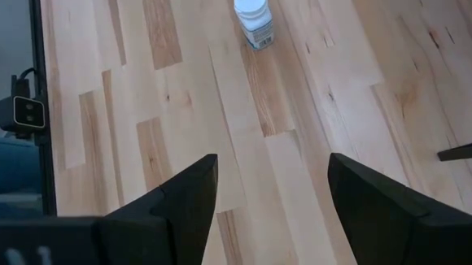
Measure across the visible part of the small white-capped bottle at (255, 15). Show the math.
True size ≈ 4.1 cm
Edges: (239, 20), (270, 12)
Apparent size = sqrt((270 - 239)^2 + (20 - 12)^2) = 32 px
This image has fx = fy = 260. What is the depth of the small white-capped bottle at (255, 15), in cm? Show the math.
Depth = focal length * true size / apparent size = 260 * 4.1 / 32 = 33.3 cm
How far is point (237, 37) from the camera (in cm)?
40.1
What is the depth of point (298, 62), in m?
0.377
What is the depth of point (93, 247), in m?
0.036
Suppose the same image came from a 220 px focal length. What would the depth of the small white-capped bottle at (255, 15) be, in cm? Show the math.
Depth = focal length * true size / apparent size = 220 * 4.1 / 32 = 28.2 cm
